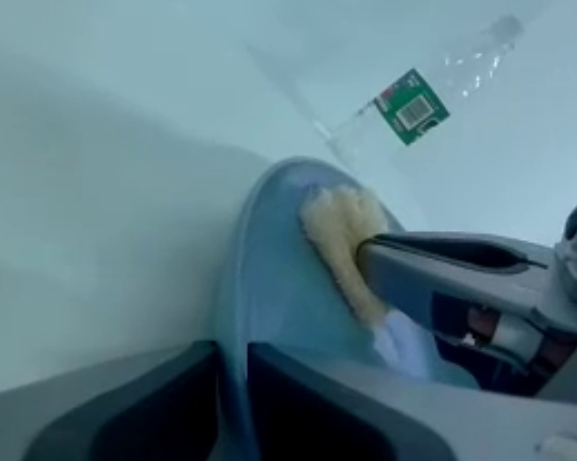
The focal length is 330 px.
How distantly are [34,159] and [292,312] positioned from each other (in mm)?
134

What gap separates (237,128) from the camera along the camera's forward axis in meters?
0.234

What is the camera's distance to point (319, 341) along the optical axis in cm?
17.3

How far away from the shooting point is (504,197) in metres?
0.912

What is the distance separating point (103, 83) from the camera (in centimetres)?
15.0

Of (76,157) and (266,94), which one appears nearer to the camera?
(76,157)

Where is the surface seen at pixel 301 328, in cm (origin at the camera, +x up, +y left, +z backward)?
(-4.8, -0.7, -16.6)

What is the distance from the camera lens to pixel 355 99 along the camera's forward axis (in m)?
0.432

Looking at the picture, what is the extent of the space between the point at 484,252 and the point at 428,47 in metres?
0.313

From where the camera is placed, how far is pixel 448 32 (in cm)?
37.1

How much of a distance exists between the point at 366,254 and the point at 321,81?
0.935ft

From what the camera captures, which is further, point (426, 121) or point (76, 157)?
point (426, 121)

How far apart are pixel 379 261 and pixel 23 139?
185 millimetres

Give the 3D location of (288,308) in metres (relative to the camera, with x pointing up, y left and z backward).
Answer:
(-0.038, 0.000, -0.164)

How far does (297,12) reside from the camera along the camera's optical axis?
317 millimetres

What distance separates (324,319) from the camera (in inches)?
7.18

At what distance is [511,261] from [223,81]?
239 mm

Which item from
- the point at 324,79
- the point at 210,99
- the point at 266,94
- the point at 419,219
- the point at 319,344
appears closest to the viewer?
the point at 319,344

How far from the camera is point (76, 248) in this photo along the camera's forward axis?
106 millimetres

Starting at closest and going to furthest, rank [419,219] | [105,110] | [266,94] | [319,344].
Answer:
1. [105,110]
2. [319,344]
3. [266,94]
4. [419,219]

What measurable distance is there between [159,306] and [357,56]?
377mm

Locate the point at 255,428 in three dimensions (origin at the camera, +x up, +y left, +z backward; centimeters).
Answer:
(-6.0, 0.8, -9.5)

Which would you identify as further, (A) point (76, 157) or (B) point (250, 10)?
(B) point (250, 10)
